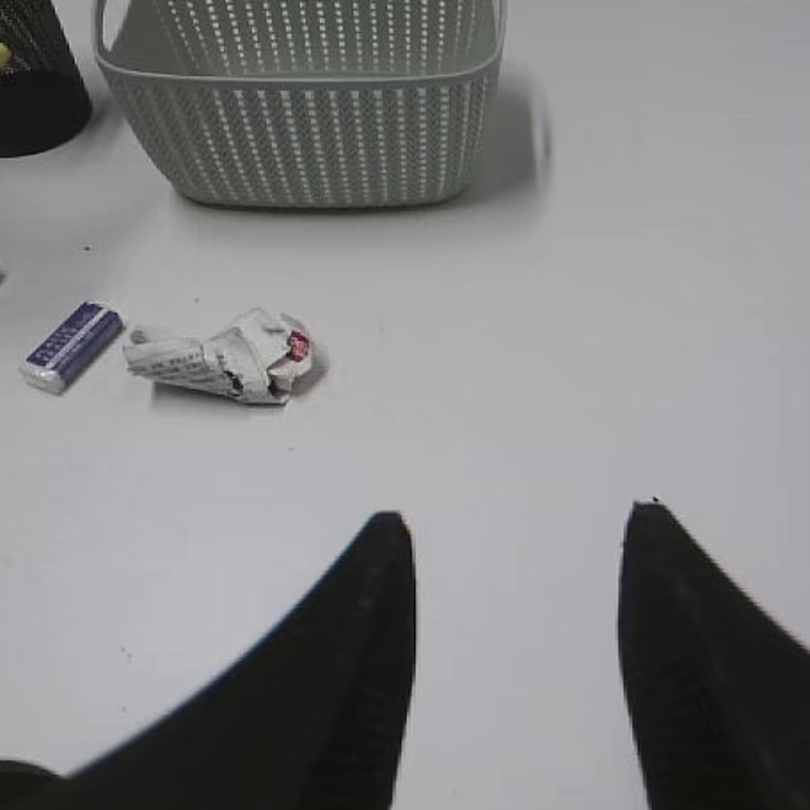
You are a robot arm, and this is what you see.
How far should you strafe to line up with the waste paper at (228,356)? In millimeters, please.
Should be 131 mm left.
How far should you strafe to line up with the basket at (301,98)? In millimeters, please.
Should be 101 mm left.
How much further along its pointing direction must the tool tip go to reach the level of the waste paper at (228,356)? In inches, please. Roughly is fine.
11 in in the pointing direction.
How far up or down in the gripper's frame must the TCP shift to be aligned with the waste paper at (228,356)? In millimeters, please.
You'd move 79 mm down.
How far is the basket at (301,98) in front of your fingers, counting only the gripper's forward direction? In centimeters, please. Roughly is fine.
35 cm from the fingertips.
